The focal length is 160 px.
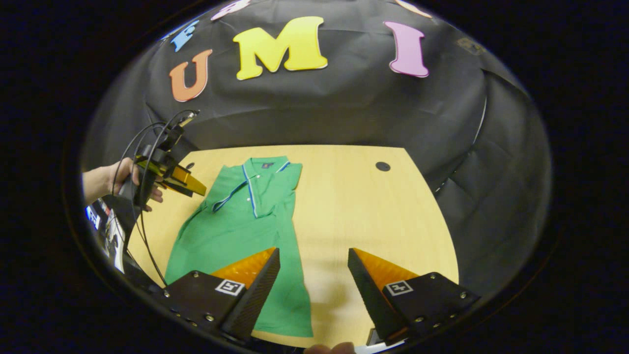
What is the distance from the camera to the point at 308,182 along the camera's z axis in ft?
1.534

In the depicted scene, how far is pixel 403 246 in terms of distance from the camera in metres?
0.278

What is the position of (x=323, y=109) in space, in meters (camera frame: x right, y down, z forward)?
(0.032, -0.298, 0.531)

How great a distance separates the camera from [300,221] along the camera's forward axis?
35.8cm

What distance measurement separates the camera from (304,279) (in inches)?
9.64

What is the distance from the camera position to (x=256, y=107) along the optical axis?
53.7cm

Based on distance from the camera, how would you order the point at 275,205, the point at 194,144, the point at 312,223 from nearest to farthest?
the point at 312,223 → the point at 275,205 → the point at 194,144

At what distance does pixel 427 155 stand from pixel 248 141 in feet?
2.737

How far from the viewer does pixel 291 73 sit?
1.420 feet

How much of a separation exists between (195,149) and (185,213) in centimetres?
54.1

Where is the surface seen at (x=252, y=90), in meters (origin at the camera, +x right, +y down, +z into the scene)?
(-0.238, -0.394, 0.483)

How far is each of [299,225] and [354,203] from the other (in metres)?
0.151

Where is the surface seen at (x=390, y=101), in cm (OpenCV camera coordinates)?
(27.5, -32.8, 46.0)

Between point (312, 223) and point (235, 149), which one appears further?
point (235, 149)

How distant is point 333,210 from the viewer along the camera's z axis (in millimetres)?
378

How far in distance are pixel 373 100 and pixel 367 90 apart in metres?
0.047

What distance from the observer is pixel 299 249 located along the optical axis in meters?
0.299

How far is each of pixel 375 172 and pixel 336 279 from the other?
0.379 m

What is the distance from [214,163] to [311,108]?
48.2 cm

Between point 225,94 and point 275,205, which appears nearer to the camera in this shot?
point 275,205

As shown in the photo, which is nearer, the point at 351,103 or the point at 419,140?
the point at 351,103

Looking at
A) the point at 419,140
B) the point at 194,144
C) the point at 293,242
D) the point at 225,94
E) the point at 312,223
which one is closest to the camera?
the point at 293,242

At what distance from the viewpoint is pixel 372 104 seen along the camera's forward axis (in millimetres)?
487
